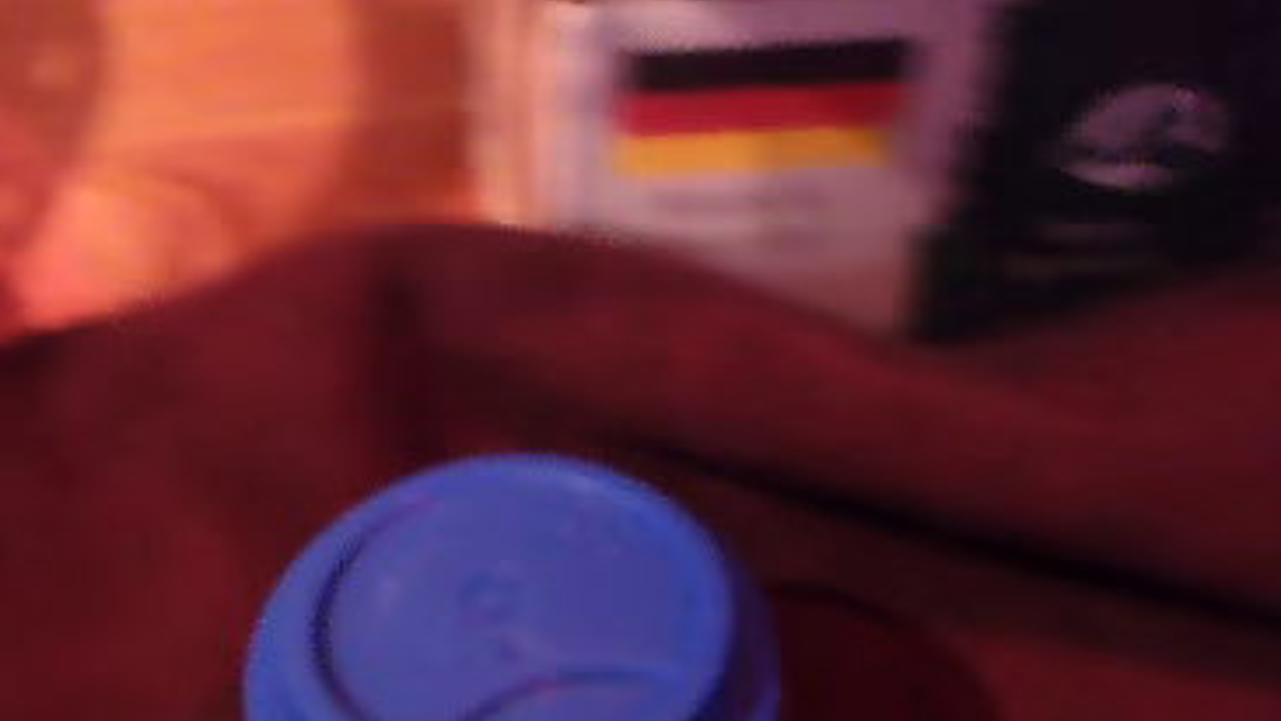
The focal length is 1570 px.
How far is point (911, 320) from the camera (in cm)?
16.4
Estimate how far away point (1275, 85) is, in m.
0.145
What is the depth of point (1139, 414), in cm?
13.7
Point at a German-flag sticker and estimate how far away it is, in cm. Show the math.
Location: (813, 103)
Edge pixels: (618, 118), (901, 99)
Size in the image = sqrt((901 - 618)^2 + (118 - 99)^2) = 284 px
Real size: about 2.6 cm
Distance from the camera = focal length * real size / size in the image = 1570 * 2.6 / 284 = 14.4 cm
